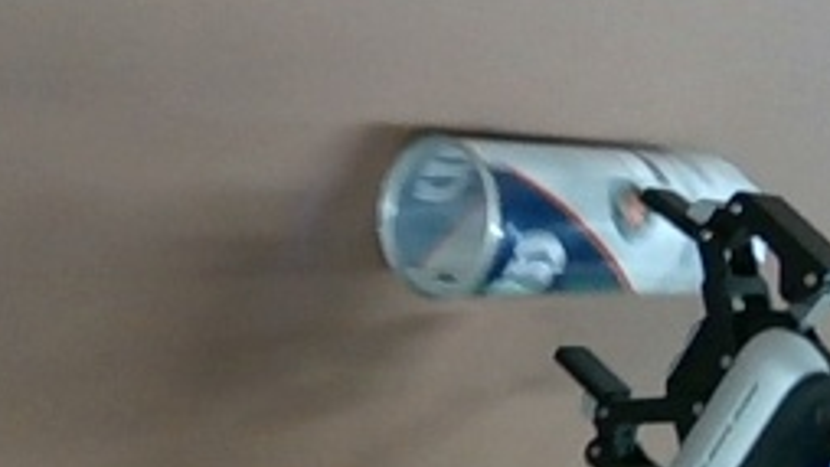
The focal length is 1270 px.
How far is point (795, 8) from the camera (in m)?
0.713
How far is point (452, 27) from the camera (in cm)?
58.8
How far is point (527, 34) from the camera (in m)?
0.613
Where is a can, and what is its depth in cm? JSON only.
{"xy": [481, 217], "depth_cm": 57.0}
